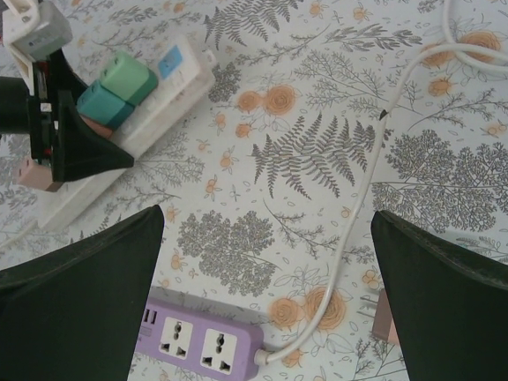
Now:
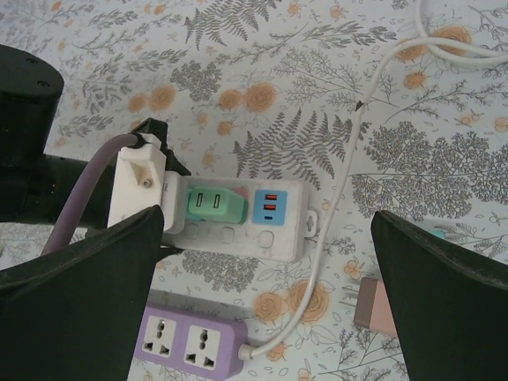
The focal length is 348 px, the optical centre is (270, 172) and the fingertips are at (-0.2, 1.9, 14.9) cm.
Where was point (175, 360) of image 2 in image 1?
[191, 362]
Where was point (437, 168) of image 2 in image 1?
[461, 179]
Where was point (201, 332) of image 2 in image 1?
[218, 335]
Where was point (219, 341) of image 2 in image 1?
[235, 346]
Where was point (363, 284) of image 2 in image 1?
[382, 295]
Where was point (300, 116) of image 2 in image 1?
[320, 121]
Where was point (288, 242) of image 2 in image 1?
[306, 248]
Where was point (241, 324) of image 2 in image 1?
[257, 328]
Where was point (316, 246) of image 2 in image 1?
[334, 254]
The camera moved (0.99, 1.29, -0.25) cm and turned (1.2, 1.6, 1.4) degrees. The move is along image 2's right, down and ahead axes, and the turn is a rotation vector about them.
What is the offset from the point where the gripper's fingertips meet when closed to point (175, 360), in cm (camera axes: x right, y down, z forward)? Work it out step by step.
Same point in image 1: (191, 362)
Lens distortion: small
Without the rotation = (191, 362) rotated by (-1.2, -1.6, -1.4) degrees = (185, 375)
Disparity in y = 375 - 360 = 15 px
Pixels from centre = 375 - 172 = 203 px
Depth = (focal length * move down - pixels from centre * move ahead) / disparity = (348 * 1.29 - 203 * (-0.25)) / 15 = (448.92 - (-50.75)) / 15 = 499.67 / 15 = 33.3 cm
Right of the camera ≈ -9.3 cm
Down from the camera ≈ 18.2 cm
Offset = (right, down, depth) - fingertips = (-9.3, 18.2, 33.3) - (-0.2, 1.9, 14.9) = (-9.1, 16.3, 18.4) cm
Between the fingers? no
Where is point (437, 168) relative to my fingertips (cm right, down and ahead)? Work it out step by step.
Same point in image 1: (461, 179)
Lens distortion: small
Without the rotation = (461, 179) rotated by (-1.2, -1.6, -1.4) degrees = (449, 182)
Disparity in y = 182 - 168 = 14 px
Pixels from centre = 182 - 172 = 10 px
Depth = (focal length * move down - pixels from centre * move ahead) / disparity = (348 * 1.29 - 10 * (-0.25)) / 14 = (448.92 - (-2.5)) / 14 = 451.42 / 14 = 32.2 cm
Right of the camera = (x - centre x) * depth / focal length = (437 - 270) * 32.2 / 348 = 15.5 cm
Down from the camera = (y - centre y) * depth / focal length = (168 - 172) * 32.2 / 348 = -0.4 cm
Offset = (right, down, depth) - fingertips = (15.5, -0.4, 32.2) - (-0.2, 1.9, 14.9) = (15.7, -2.3, 17.3) cm
Between the fingers? no
